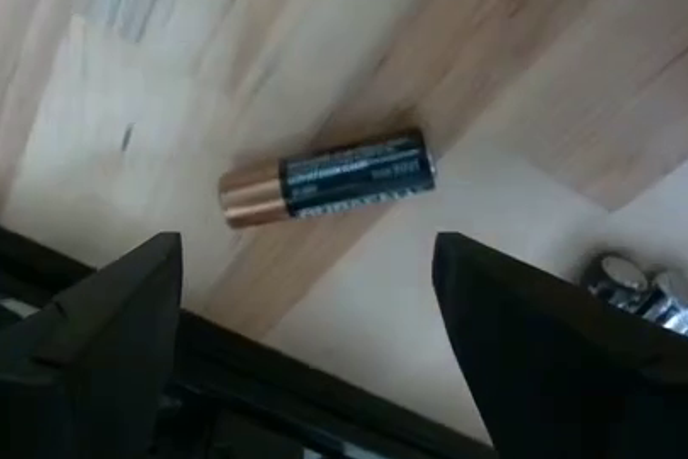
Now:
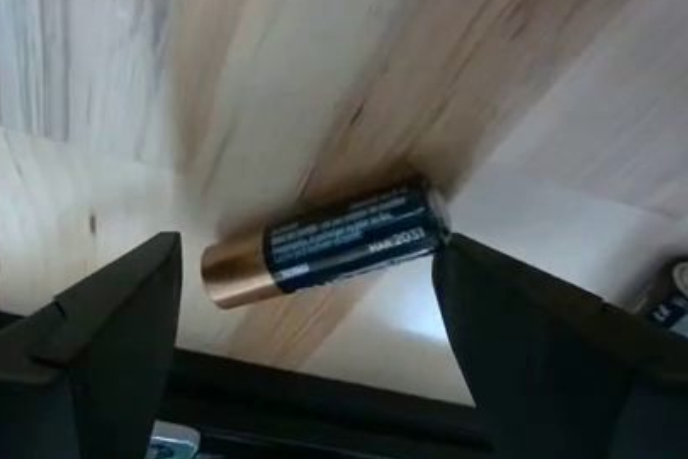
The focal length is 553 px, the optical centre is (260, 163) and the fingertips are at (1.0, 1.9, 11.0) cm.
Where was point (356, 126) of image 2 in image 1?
[379, 72]
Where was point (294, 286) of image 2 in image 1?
[302, 212]
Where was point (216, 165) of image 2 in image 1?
[255, 93]
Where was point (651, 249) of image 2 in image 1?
[588, 238]
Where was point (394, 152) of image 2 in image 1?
[404, 103]
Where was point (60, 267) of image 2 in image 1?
[79, 182]
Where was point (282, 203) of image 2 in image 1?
[302, 138]
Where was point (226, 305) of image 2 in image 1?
[236, 223]
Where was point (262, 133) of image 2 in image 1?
[303, 65]
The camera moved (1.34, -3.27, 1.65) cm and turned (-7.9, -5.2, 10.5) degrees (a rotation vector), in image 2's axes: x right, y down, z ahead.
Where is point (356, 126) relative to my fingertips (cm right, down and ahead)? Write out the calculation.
In image 1: (379, 72)
Lens distortion: small
With the camera's turn undone = (379, 72) rotated by (7.9, 5.2, -10.5) degrees = (411, -38)
Shift in y = -38 - 126 = -164 px
Pixels from centre = -38 - 163 = -201 px
Depth = (focal length * move down - pixels from centre * move ahead) / shift = (553 * (-3.27) - (-201) * 1.65) / (-164) = (-1808.31 - (-331.65)) / (-164) = -1476.66 / (-164) = 9.0 cm
Right of the camera = (x - centre x) * depth / focal length = (356 - 260) * 9.0 / 553 = 1.6 cm
Down from the camera = (y - centre y) * depth / focal length = (126 - 163) * 9.0 / 553 = -0.6 cm
Offset = (right, down, depth) - fingertips = (1.6, -0.6, 9.0) - (1.0, 1.9, 11.0) = (0.6, -2.5, -2.0) cm
Between the fingers? no
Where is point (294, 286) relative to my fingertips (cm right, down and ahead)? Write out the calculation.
In image 1: (302, 212)
Lens distortion: small
With the camera's turn undone = (302, 212) rotated by (7.9, 5.2, -10.5) degrees = (354, 123)
Shift in y = 123 - 286 = -163 px
Pixels from centre = 123 - 163 = -40 px
Depth = (focal length * move down - pixels from centre * move ahead) / shift = (553 * (-3.27) - (-40) * 1.65) / (-163) = (-1808.31 - (-66)) / (-163) = -1742.31 / (-163) = 10.7 cm
Right of the camera = (x - centre x) * depth / focal length = (294 - 260) * 10.7 / 553 = 0.7 cm
Down from the camera = (y - centre y) * depth / focal length = (286 - 163) * 10.7 / 553 = 2.4 cm
Offset = (right, down, depth) - fingertips = (0.7, 2.4, 10.7) - (1.0, 1.9, 11.0) = (-0.3, 0.5, -0.3) cm
Between the fingers? yes
